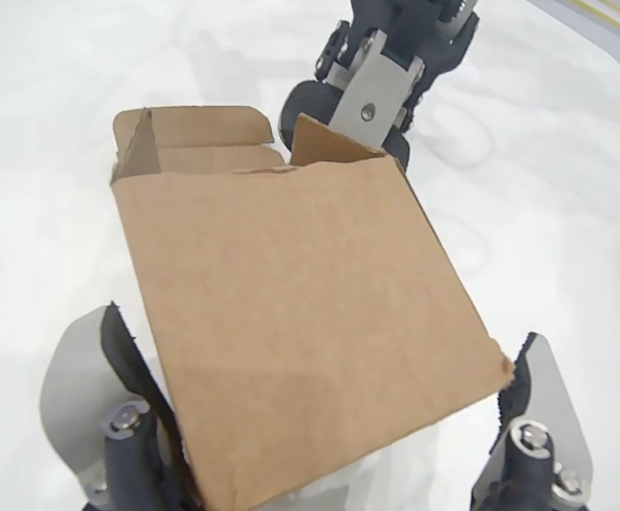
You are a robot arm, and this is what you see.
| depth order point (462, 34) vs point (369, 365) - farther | Point (462, 34). |
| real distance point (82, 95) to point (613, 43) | 294.6 centimeters. |
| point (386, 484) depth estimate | 13.7 centimeters. |
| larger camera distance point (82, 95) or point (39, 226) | Point (82, 95). |
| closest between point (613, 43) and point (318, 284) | Point (318, 284). |
